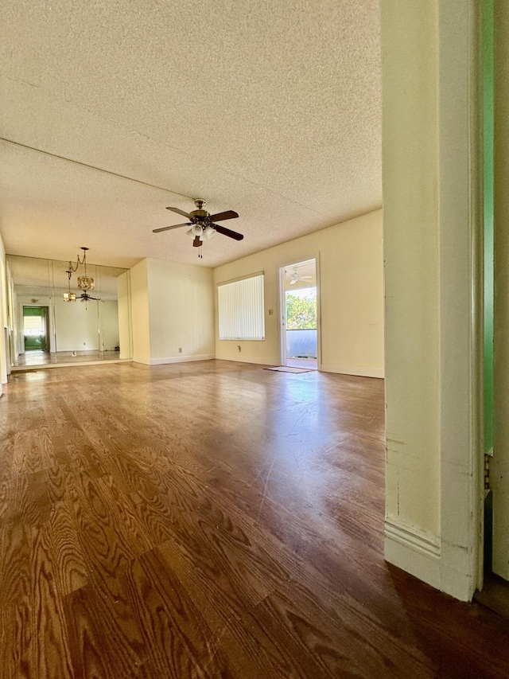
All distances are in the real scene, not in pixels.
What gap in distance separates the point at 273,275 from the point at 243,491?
5.18 m

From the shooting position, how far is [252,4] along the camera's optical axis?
1.47 metres

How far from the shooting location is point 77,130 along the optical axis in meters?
2.36

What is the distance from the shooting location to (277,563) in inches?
34.1

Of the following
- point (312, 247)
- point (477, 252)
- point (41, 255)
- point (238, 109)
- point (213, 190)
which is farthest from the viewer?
point (41, 255)

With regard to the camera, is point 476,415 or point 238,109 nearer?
point 476,415

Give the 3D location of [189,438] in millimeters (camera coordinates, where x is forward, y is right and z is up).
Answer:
(1962, -463, -704)

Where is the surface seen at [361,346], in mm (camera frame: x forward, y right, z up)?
(4562, 1776, -119)

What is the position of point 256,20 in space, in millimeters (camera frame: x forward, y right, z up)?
(1542, 11, 1790)

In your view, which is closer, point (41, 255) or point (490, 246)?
point (490, 246)

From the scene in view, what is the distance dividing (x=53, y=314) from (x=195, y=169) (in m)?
9.01

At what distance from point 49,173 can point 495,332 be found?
160 inches

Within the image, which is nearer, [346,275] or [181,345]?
[346,275]

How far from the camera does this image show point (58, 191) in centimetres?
338

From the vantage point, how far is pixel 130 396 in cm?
333

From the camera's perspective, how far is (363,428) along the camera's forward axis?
2.08 m

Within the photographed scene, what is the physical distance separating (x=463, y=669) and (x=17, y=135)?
156 inches

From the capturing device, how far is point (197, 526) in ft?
3.43

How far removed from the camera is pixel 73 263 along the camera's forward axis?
693cm

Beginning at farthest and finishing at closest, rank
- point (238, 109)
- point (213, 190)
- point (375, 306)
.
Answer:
point (375, 306), point (213, 190), point (238, 109)

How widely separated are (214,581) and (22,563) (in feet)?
2.07

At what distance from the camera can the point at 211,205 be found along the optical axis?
398 centimetres

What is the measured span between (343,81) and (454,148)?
1.84 meters
